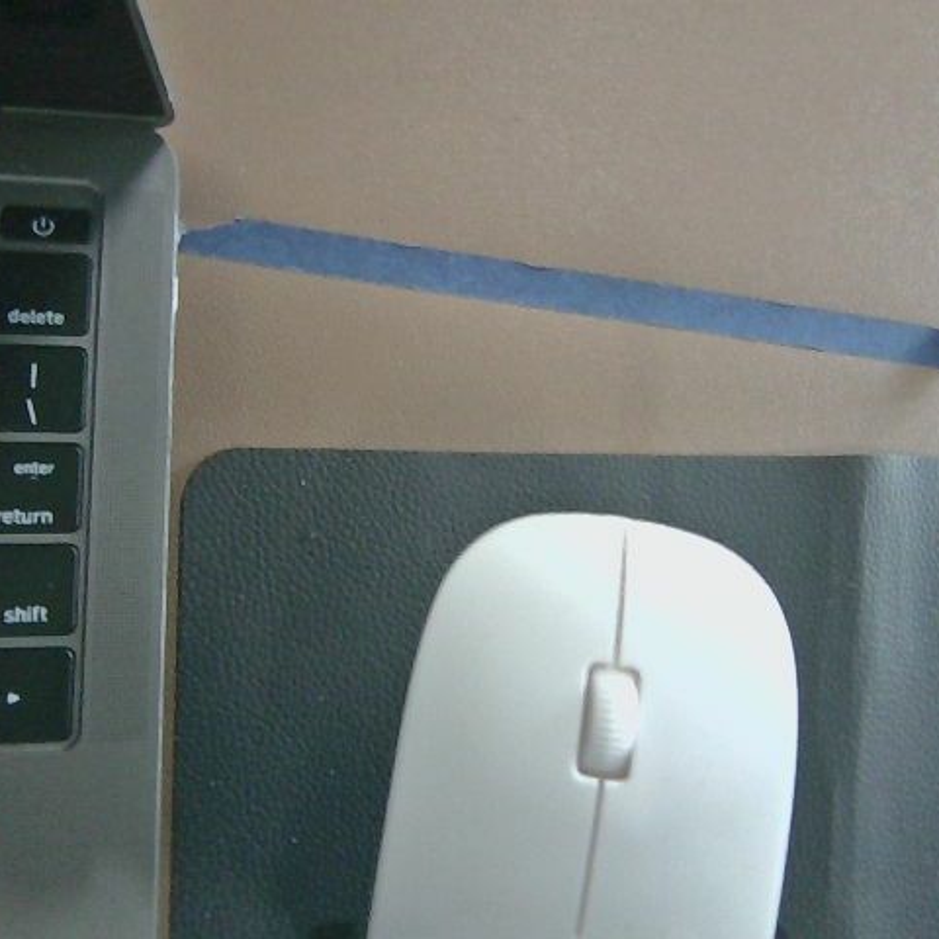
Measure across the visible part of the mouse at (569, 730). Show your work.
Physical span ≈ 5.7 cm
Endpoints: (401, 721), (795, 742)
Span in pixels = √((795 - 401)² + (742 - 721)²) = 395 px
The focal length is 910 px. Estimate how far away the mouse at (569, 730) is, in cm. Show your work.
Distance from the camera = focal length × physical span / span in pixels = 910 × 5.7 / 395 = 13.1 cm
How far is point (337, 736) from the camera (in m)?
0.178
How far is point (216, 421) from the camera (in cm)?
18.5
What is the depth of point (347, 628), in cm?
18.2
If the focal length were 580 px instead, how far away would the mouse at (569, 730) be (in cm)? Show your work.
Distance from the camera = focal length × physical span / span in pixels = 580 × 5.7 / 395 = 8.4 cm
